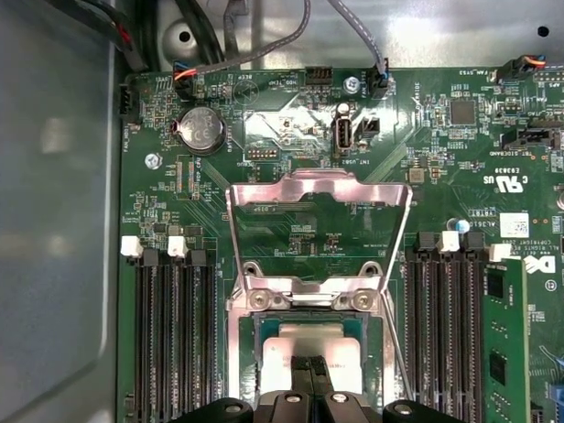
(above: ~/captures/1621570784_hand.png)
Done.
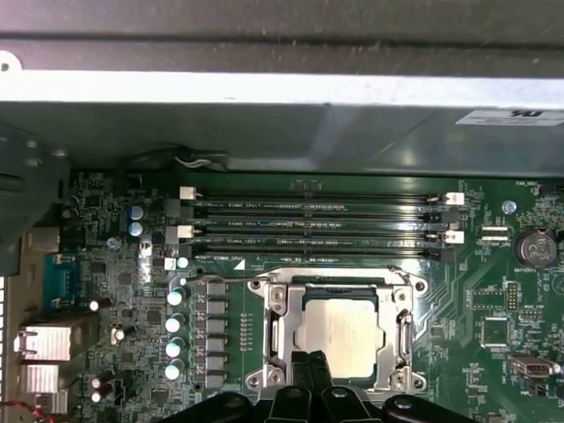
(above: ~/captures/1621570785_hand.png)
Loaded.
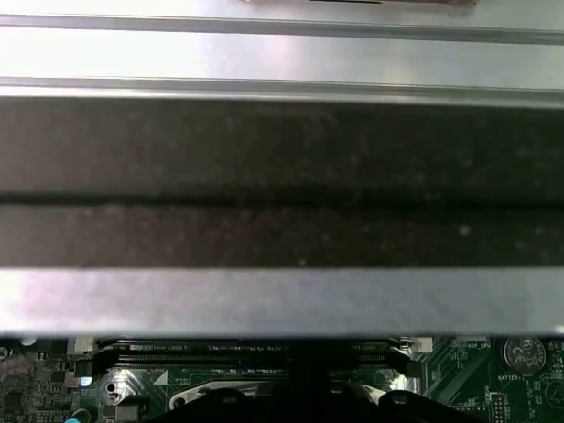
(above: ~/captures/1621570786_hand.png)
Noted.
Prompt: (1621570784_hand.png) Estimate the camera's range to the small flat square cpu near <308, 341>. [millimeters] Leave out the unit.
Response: 158

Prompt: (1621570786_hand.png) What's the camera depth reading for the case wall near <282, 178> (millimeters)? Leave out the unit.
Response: 30

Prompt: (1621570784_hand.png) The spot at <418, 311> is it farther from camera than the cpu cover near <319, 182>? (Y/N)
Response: Y

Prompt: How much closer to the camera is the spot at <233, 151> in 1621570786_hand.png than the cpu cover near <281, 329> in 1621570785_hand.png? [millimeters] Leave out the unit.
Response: 168

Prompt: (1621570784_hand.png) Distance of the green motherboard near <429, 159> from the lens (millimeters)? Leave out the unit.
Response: 170

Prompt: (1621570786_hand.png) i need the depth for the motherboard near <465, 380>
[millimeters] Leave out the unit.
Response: 170

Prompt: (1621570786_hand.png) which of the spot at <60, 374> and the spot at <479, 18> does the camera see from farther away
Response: spot at <479, 18>

